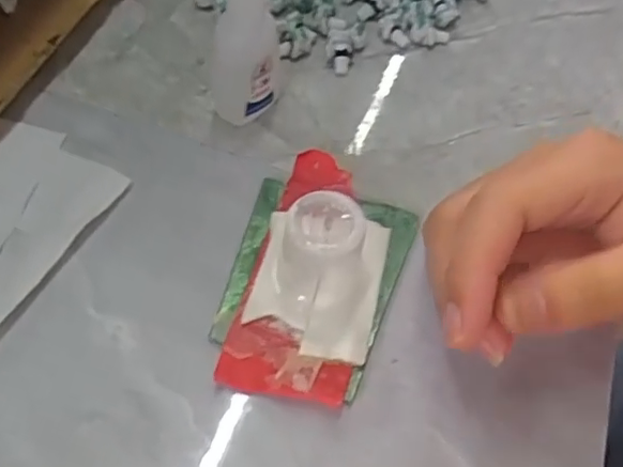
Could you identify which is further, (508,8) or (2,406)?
(508,8)

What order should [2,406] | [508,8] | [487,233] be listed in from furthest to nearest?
[508,8] > [2,406] > [487,233]

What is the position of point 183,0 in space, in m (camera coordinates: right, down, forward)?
(-0.071, -0.129, 0.323)

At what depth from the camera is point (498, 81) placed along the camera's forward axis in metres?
0.309

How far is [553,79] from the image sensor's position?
0.312m

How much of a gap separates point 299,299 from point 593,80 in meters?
0.200

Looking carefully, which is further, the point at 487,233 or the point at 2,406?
the point at 2,406

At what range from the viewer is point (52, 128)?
0.273 m

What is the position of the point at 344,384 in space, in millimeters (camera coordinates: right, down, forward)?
(11, 54, 213)

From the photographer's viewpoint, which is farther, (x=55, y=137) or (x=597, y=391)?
(x=55, y=137)

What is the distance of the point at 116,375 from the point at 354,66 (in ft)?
0.627

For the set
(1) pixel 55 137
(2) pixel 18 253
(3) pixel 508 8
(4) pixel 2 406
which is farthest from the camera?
(3) pixel 508 8

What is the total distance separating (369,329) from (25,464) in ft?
0.420

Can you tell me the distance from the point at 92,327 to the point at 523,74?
24.3 cm

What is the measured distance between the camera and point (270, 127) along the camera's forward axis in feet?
0.920

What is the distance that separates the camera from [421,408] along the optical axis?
0.707 feet

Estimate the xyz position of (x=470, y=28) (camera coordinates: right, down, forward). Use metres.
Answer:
(0.086, -0.112, 0.330)

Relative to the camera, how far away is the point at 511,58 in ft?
1.049

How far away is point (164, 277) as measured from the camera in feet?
0.763

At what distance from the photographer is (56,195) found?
0.253m

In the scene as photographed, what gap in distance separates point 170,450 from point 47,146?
15.1cm

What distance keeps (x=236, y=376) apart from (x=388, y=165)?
12.0 centimetres

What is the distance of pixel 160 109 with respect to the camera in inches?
11.22
